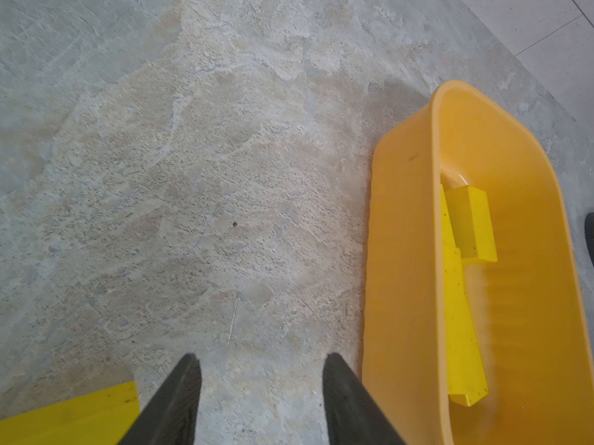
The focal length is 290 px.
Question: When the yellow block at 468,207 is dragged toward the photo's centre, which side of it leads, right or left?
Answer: Left.

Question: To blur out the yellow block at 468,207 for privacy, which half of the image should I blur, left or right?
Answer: Right.

